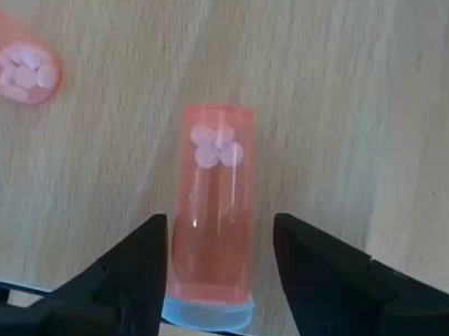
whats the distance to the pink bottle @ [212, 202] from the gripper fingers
0.4 inches
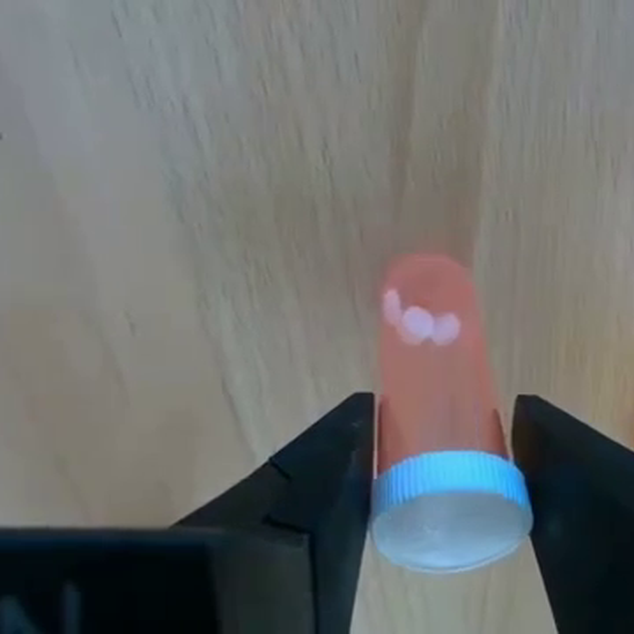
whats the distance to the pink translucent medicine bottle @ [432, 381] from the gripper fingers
0.3 inches
